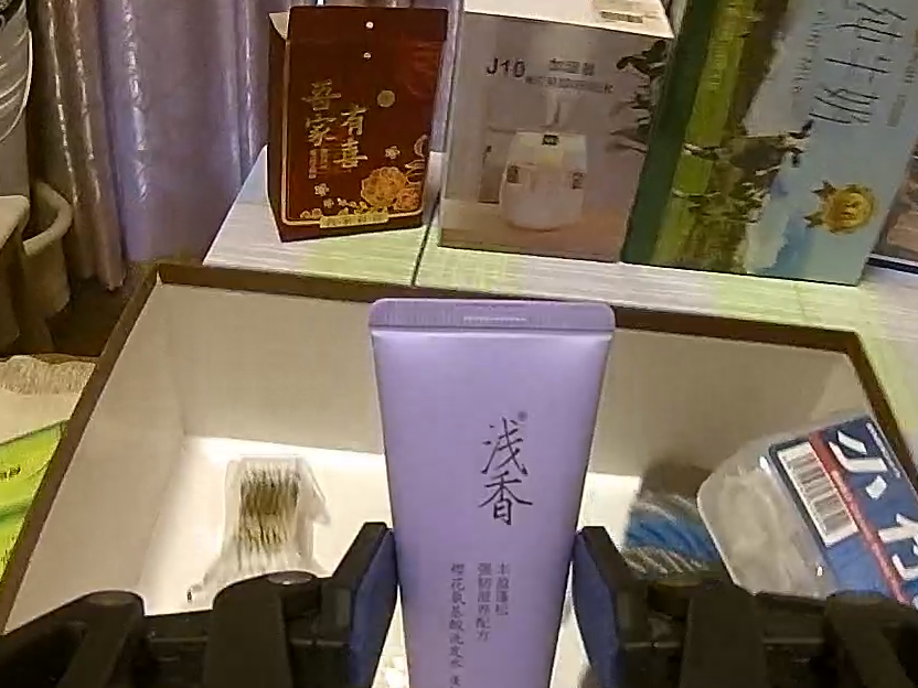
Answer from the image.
[request] Find a red box and give the pixel.
[reply] <359, 122>
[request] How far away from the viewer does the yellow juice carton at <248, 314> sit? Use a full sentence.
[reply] I don't see any yellow juice carton in this image.
[request] Give a pixel on a milk carton, and its distance along the optical axis in cm.
[reply] <794, 84>, 50.3 centimetres
[request] Where in the image can you see the open white-lined box?
[reply] <729, 383>
[request] What depth would a depth sensor at the camera report for the purple tube at <484, 514>? Tell me briefly.
[reply] The camera is 12.7 centimetres from the purple tube at <484, 514>.
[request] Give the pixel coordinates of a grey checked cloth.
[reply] I can't find the grey checked cloth in this picture.
